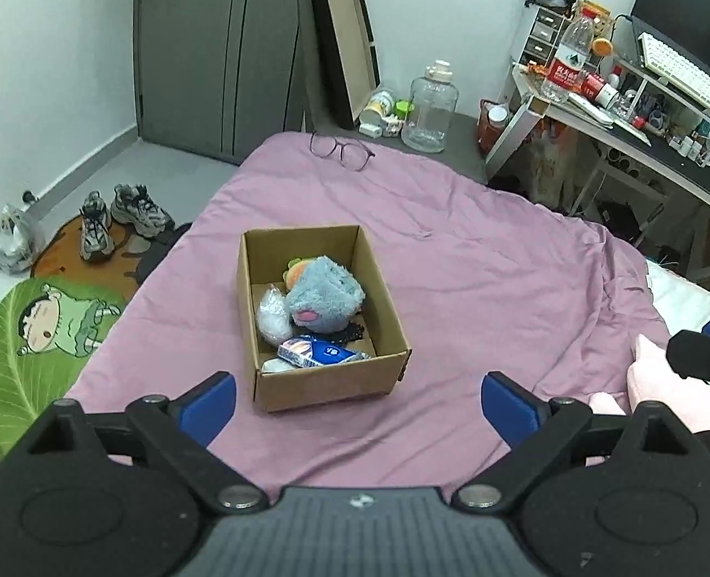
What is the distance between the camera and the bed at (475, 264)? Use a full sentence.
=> The bed at (475, 264) sits 65.7 centimeters from the camera.
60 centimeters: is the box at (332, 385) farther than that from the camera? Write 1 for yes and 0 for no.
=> 0
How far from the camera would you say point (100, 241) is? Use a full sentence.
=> The z-distance from the camera to point (100, 241) is 105.7 centimeters.
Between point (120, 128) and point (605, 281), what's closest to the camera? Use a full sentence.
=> For point (120, 128) versus point (605, 281), closer to the camera is point (605, 281).
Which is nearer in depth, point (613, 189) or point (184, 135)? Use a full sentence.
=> Of point (613, 189) and point (184, 135), nearest the camera position is point (613, 189).
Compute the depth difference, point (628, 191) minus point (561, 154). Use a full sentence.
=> How much farther point (628, 191) is than point (561, 154) from the camera: 15.8 centimeters.
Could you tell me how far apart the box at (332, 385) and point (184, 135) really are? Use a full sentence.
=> The Euclidean distance from the box at (332, 385) to point (184, 135) measures 151.9 centimeters.
